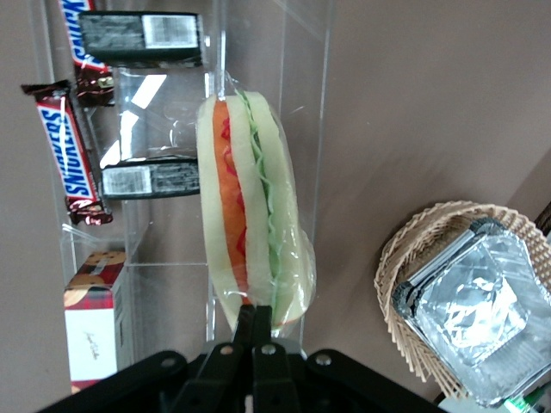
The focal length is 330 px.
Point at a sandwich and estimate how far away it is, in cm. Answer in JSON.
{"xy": [251, 216], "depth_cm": 17.5}
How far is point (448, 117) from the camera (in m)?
0.416
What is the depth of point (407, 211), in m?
0.443
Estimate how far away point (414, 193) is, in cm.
43.8
